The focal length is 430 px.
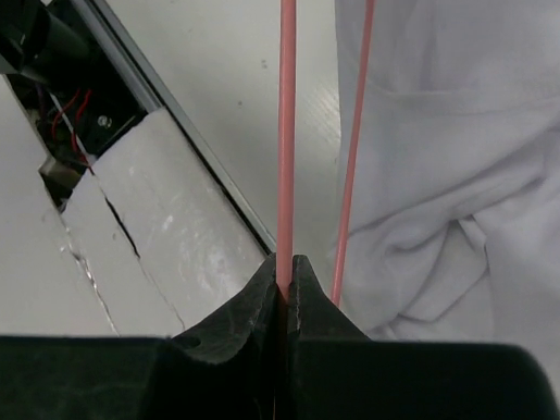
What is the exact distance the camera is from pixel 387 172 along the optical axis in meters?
0.295

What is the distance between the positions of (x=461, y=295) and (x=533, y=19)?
17.7 cm

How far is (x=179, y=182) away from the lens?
1.241 ft

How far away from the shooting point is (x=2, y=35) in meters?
0.328

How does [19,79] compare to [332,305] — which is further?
[19,79]

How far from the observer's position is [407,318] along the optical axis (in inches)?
11.41

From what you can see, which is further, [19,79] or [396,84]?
[19,79]

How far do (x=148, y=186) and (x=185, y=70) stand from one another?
0.115 metres

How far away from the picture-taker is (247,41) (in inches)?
15.24

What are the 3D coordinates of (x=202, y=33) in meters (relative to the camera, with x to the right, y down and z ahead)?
(-0.073, -0.167, 0.408)

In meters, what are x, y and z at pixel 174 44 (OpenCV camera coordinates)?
(-0.102, -0.160, 0.418)

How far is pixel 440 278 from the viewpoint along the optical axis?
0.942 ft

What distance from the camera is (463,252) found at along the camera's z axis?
0.935 ft

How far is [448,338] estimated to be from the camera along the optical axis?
278 mm

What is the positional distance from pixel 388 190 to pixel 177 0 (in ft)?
0.971

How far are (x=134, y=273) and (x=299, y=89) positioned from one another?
213 mm

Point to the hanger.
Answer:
(286, 115)

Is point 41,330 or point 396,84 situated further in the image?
point 41,330
